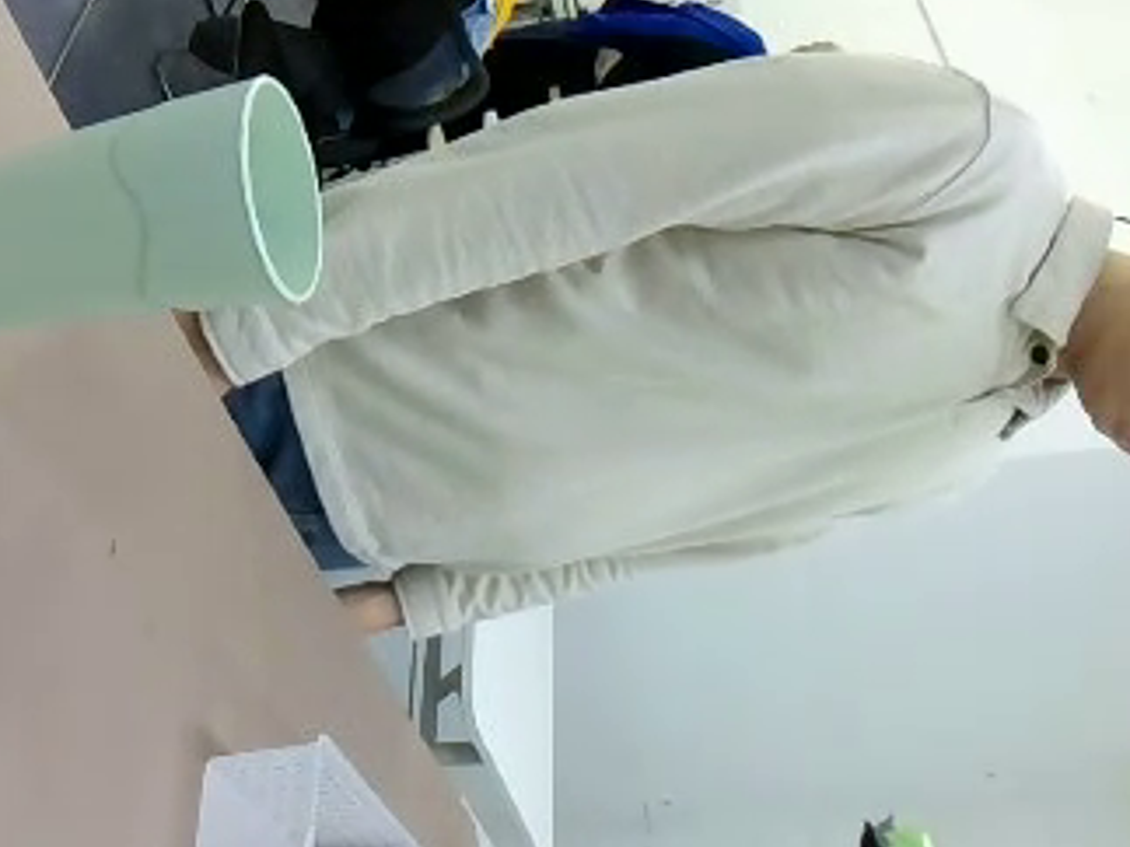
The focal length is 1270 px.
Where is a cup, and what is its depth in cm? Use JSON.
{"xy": [106, 211], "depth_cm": 44.3}
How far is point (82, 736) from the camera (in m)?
0.591
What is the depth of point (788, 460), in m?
0.929
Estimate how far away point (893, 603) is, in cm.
302.5
